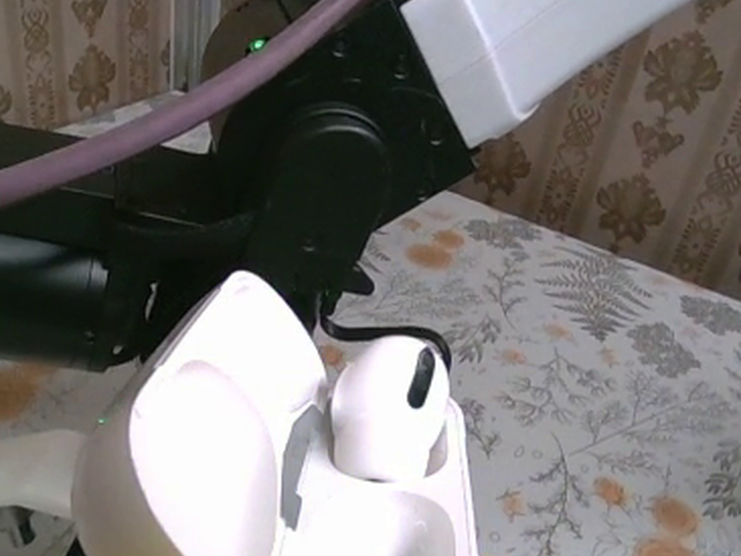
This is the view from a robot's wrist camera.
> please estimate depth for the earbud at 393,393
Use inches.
3.9 inches
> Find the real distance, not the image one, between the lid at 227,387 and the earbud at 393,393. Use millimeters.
23 millimeters
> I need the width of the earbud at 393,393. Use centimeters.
1.5 centimeters
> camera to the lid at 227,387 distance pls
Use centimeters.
8.7 centimeters
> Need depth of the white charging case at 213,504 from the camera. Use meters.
0.072 meters
